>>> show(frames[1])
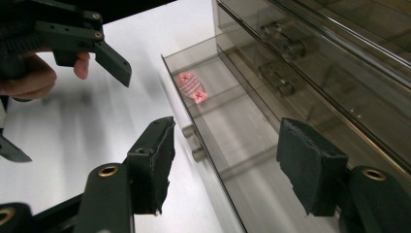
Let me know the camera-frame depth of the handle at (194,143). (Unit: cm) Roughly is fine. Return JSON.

{"estimate_cm": 18}

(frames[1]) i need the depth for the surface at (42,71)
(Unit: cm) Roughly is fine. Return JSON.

{"estimate_cm": 21}

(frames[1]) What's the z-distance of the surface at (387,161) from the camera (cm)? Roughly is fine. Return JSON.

{"estimate_cm": 10}

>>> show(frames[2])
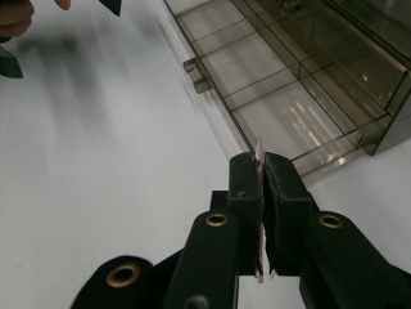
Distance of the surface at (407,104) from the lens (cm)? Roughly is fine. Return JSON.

{"estimate_cm": 13}

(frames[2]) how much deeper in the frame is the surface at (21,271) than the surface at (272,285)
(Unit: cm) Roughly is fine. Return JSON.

{"estimate_cm": 4}

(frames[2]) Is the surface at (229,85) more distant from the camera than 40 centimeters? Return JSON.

{"estimate": false}

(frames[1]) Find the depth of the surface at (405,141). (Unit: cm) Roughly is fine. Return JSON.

{"estimate_cm": 9}

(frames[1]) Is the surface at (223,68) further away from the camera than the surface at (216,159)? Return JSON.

{"estimate": true}

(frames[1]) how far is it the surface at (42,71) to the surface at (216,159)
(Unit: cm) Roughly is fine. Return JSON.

{"estimate_cm": 19}

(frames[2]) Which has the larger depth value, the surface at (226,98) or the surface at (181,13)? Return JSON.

{"estimate": "surface at (181,13)"}

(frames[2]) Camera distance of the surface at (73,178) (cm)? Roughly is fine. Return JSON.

{"estimate_cm": 21}

